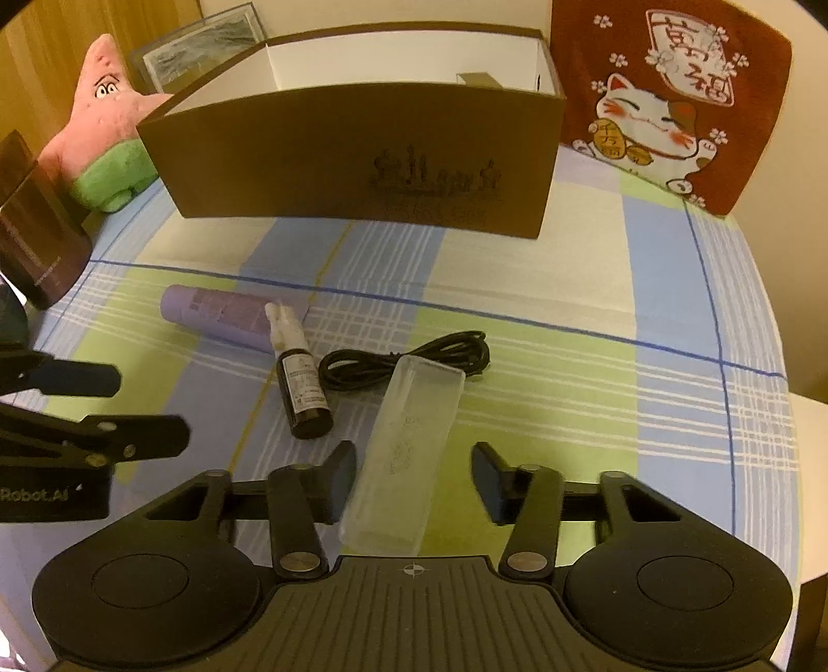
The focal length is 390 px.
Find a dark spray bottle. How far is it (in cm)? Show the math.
Pixel: (303, 395)
Edge pixels: (276, 375), (316, 363)
Size in the image = sqrt((316 - 276)^2 + (375 - 363)^2) = 42 px
Real size ≈ 2.3 cm
Depth = focal length * real size / size in the image = 390 * 2.3 / 42 = 21.4 cm
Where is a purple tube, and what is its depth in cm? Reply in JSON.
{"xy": [223, 312], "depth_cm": 23.6}
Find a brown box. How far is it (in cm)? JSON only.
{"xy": [361, 171], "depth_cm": 25.1}
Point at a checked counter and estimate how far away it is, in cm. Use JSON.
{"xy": [569, 413], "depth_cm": 20.6}
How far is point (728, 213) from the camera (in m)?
0.277
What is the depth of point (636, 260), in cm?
26.3
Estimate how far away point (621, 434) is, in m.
0.197
